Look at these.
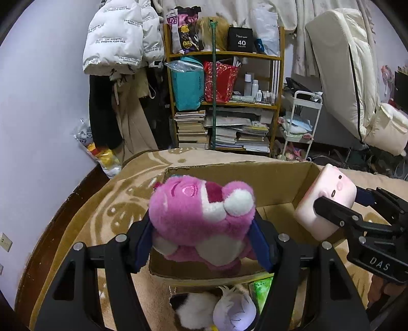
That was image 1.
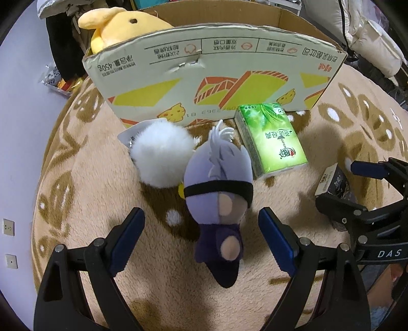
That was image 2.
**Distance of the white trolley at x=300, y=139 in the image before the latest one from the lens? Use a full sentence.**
The camera is separated from the white trolley at x=300, y=139 in the image before the latest one by 0.797m.

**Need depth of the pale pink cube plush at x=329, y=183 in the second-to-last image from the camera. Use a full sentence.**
The pale pink cube plush at x=329, y=183 in the second-to-last image is at a depth of 0.118m.

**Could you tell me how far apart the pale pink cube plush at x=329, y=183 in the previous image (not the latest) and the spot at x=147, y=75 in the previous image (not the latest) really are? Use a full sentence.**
The segment joining the pale pink cube plush at x=329, y=183 in the previous image (not the latest) and the spot at x=147, y=75 in the previous image (not the latest) has a length of 1.074m.

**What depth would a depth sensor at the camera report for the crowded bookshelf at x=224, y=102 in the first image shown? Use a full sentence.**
The crowded bookshelf at x=224, y=102 in the first image shown sits 0.897m from the camera.

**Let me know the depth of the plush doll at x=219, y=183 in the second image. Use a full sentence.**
The depth of the plush doll at x=219, y=183 in the second image is 0.089m.

